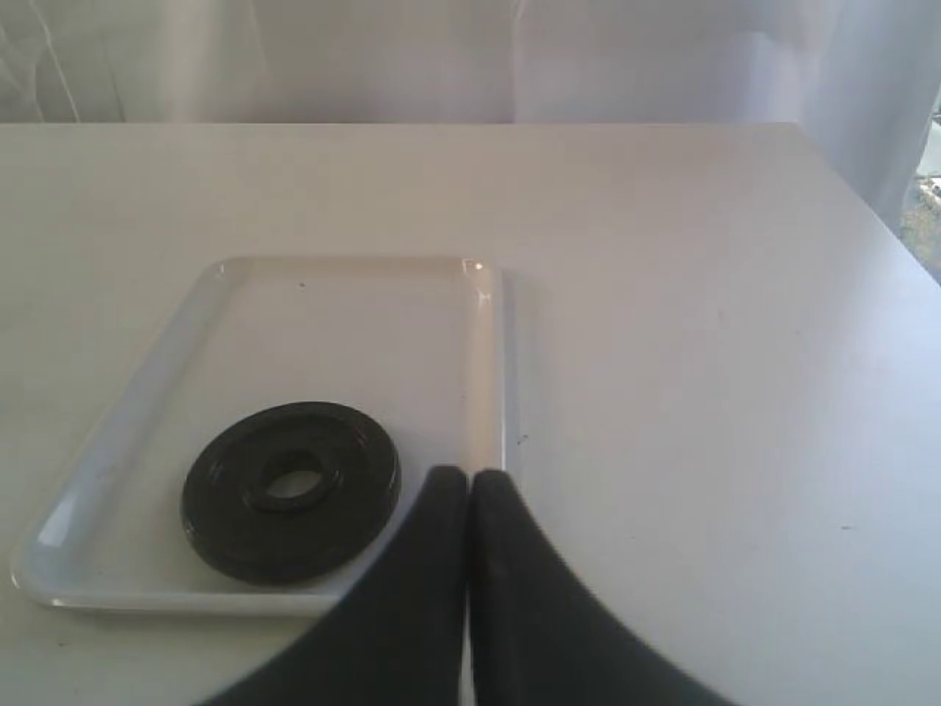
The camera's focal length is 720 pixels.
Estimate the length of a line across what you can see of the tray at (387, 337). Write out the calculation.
Actual span ≈ 20.5 cm
Edges: (91, 436), (505, 436)
Span in pixels = 505 - 91 = 414 px
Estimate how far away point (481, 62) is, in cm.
67.3
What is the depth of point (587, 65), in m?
0.669
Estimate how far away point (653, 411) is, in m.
0.371
